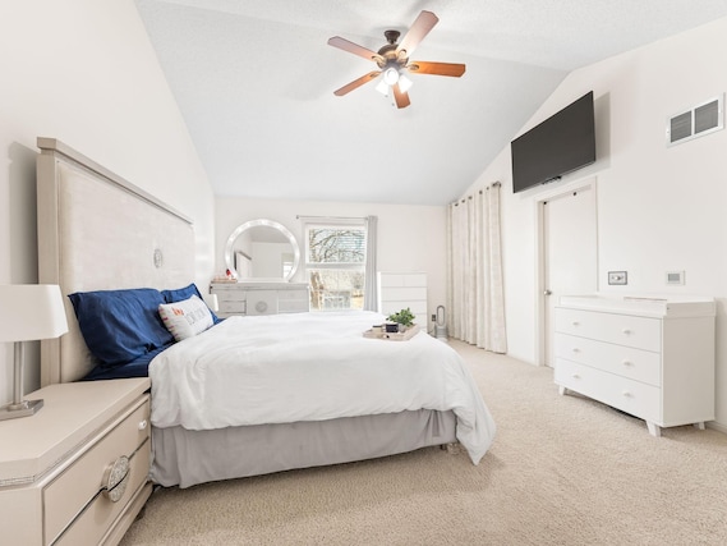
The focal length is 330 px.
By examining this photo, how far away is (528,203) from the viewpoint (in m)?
3.93

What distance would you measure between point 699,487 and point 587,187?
2.54m

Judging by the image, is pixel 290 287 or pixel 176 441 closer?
pixel 176 441

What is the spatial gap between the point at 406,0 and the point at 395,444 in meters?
2.80

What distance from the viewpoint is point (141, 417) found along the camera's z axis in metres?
1.43

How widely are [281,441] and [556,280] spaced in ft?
10.8

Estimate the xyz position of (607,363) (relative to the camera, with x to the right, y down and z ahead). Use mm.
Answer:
(1830, 679, 2428)

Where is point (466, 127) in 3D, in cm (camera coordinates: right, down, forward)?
(124, -174, 391)

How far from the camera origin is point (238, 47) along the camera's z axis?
9.26 ft

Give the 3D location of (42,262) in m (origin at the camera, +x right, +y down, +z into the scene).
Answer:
(-1.31, -0.04, 1.38)

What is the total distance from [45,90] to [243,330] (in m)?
1.63

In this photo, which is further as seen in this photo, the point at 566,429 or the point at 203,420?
the point at 566,429

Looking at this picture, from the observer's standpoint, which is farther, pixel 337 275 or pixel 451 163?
pixel 337 275

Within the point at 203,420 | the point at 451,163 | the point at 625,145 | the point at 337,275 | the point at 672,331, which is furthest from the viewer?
the point at 337,275

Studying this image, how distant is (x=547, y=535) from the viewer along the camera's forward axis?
1.32m

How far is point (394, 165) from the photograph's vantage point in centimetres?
461

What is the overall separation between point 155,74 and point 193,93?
0.46 metres

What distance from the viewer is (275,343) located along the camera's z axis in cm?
188

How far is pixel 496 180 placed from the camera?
4522 mm

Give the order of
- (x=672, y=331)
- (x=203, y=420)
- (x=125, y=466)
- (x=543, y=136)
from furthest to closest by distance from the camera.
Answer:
(x=543, y=136) → (x=672, y=331) → (x=203, y=420) → (x=125, y=466)

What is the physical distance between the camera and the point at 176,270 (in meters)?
2.91

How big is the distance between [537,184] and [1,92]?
4.08m

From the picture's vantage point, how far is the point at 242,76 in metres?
3.10
